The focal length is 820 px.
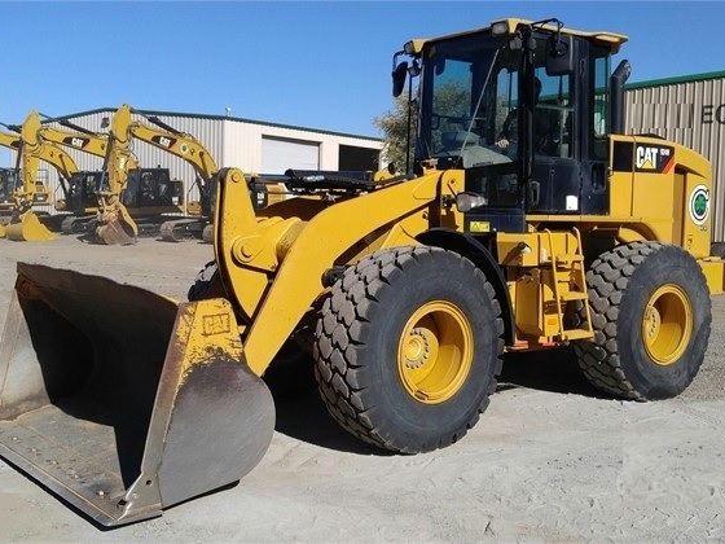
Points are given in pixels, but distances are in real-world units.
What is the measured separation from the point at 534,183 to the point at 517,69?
813 mm

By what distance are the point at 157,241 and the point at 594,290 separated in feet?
68.5

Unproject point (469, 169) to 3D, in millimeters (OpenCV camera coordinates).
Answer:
(772, -744, 5960)

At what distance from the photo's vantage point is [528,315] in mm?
5802

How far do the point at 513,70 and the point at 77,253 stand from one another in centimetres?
1706

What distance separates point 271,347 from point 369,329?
1.82ft

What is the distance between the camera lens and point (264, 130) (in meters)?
32.3

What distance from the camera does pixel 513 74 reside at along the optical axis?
19.2 ft

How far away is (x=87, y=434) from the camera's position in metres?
4.89

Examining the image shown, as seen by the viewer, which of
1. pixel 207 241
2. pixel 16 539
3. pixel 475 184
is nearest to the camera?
pixel 16 539

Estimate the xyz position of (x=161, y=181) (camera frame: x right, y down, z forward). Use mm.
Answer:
(-6813, -3045, 27848)

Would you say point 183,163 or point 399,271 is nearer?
point 399,271

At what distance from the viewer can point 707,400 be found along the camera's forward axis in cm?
642

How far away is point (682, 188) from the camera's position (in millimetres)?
7281

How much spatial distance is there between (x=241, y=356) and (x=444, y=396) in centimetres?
144

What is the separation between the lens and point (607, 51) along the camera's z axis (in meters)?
6.51

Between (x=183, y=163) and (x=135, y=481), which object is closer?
(x=135, y=481)

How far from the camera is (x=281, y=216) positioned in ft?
19.2

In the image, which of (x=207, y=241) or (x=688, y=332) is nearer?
(x=688, y=332)

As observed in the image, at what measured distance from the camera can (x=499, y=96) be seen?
19.4 ft

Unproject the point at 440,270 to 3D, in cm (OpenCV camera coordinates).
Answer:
(47, -1, 493)

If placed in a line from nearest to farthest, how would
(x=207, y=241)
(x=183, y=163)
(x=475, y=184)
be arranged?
(x=475, y=184)
(x=207, y=241)
(x=183, y=163)

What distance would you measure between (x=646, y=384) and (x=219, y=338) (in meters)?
3.61
